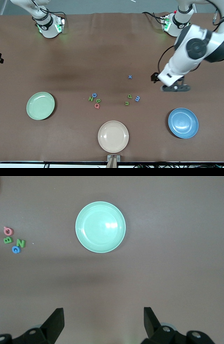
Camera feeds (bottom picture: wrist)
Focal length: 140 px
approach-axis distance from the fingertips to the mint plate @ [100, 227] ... 408 mm
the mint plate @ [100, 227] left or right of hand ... left
